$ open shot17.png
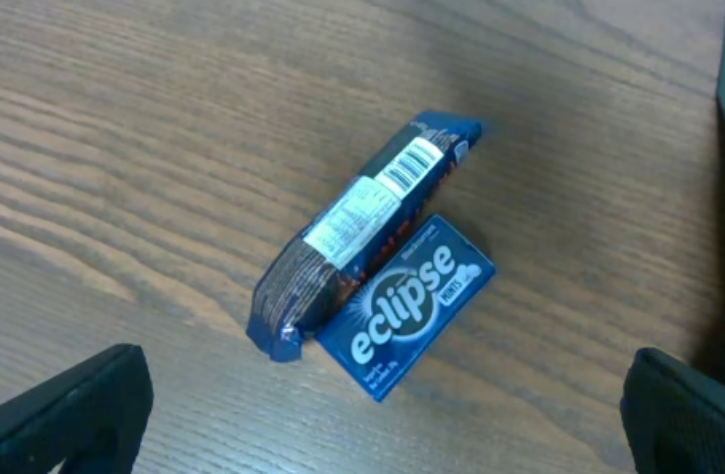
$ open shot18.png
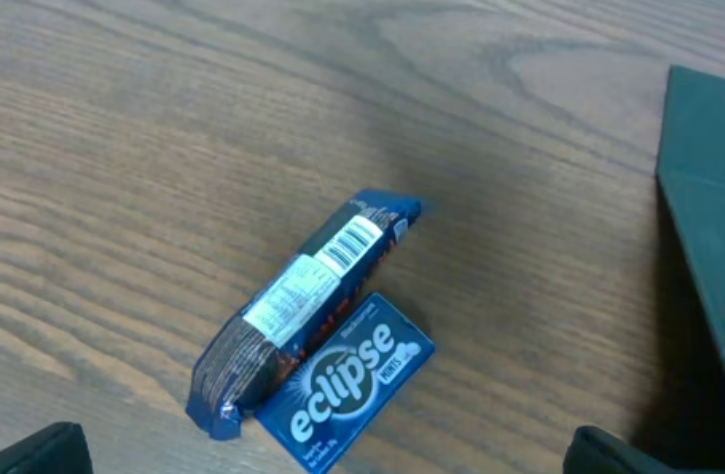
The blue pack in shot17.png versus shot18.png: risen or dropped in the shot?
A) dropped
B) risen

B)

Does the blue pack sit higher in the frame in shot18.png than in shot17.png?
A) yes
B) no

B)

